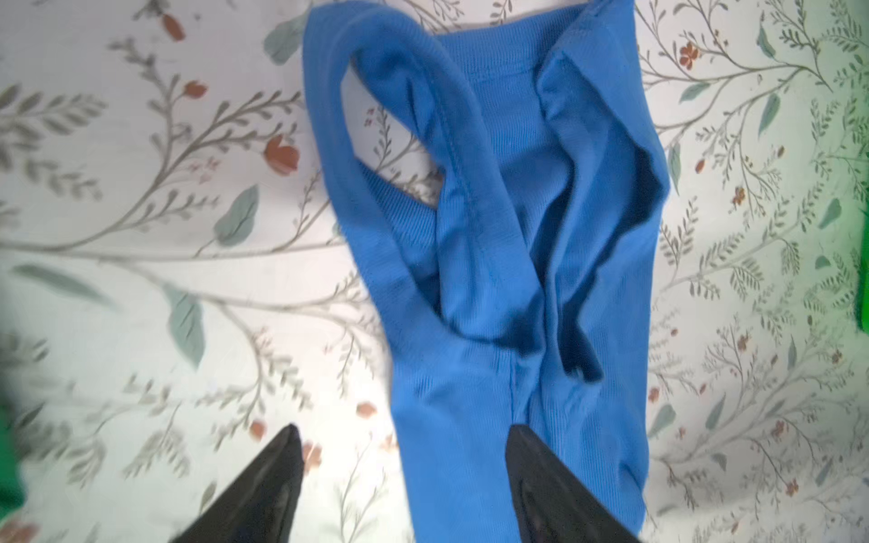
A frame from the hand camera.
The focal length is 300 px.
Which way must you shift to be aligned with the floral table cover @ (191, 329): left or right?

left

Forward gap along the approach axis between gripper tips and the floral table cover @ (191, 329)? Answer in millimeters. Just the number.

58

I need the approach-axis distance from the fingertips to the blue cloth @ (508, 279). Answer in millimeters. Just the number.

84

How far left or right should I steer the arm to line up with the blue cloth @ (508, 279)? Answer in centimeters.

right by 5.6

